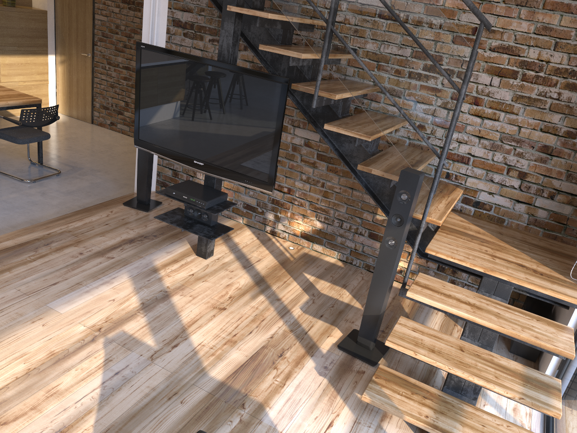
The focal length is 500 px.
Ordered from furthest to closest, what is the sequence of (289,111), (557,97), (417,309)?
1. (289,111)
2. (417,309)
3. (557,97)

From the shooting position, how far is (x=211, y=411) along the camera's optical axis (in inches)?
98.8

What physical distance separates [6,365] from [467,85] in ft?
9.07

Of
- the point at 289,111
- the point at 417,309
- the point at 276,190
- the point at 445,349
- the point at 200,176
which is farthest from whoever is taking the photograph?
the point at 200,176

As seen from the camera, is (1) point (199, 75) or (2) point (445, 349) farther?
(1) point (199, 75)

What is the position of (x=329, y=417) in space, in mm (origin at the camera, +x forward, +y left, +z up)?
(2609, -213, -1009)

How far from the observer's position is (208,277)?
369cm

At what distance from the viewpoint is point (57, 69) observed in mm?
7591

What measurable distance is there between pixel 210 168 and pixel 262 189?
0.42 metres

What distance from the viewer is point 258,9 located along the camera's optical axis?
3531 mm

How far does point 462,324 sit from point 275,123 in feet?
6.60

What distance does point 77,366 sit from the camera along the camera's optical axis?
8.65 ft

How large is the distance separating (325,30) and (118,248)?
2250mm

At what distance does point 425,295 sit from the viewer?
2.83 m

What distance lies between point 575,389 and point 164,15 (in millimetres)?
4152

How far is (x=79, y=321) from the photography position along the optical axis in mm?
2981

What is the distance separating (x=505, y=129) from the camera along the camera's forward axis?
343 cm

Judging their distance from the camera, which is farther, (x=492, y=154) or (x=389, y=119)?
(x=492, y=154)

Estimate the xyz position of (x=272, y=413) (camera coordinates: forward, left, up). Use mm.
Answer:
(2567, 83, -972)

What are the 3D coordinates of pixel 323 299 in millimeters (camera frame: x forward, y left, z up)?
(3682, -255, -552)

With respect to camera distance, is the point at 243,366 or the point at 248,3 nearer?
the point at 243,366

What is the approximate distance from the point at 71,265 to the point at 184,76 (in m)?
1.54

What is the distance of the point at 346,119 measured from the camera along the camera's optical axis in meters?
3.31
